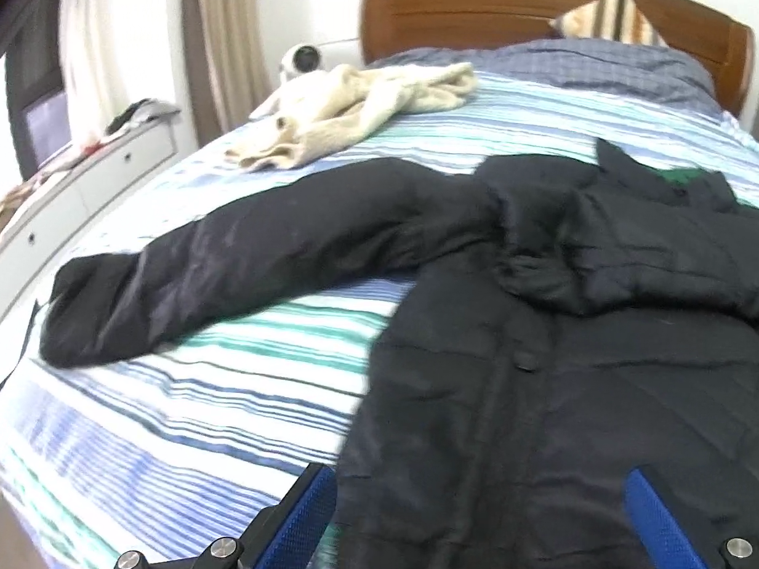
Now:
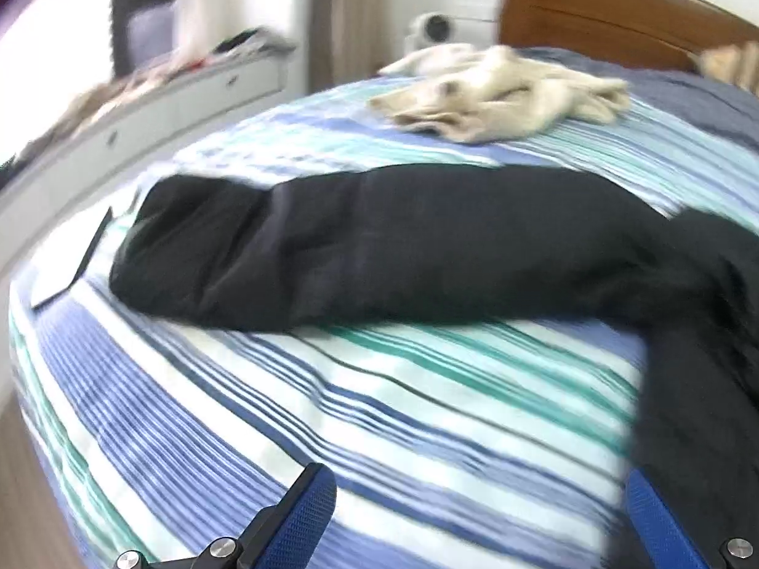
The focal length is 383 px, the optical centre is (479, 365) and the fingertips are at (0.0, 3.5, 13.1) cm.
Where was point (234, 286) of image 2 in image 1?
[114, 330]
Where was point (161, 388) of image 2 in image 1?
[77, 411]
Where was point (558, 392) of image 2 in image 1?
[318, 339]
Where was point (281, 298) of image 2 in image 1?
[143, 329]
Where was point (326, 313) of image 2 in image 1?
[166, 330]
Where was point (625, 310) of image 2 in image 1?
[394, 261]
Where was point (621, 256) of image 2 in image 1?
[381, 218]
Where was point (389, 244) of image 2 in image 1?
[204, 269]
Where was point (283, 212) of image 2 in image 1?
[142, 267]
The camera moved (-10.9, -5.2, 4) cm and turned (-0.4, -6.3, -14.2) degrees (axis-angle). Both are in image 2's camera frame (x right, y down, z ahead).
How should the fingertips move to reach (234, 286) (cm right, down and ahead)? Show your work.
Match in image 1: (114, 330)
Lens distortion: too large to triangulate
Depth by eye: about 19.0 cm
Right of the camera: about -14.6 cm
Down from the camera: about -4.7 cm
Offset = (right, down, depth) - fingertips = (-14.6, -4.7, 19.0) - (0.0, 3.5, 13.1) = (-14.6, -8.2, 5.9) cm
Between the fingers? no
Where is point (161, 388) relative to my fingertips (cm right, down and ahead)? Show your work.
Match in image 1: (77, 411)
Lens distortion: too large to triangulate
Depth by eye: about 15.6 cm
Right of the camera: about -17.5 cm
Down from the camera: about 1.3 cm
Offset = (right, down, depth) - fingertips = (-17.5, 1.3, 15.6) - (0.0, 3.5, 13.1) = (-17.5, -2.2, 2.5) cm
Between the fingers? no
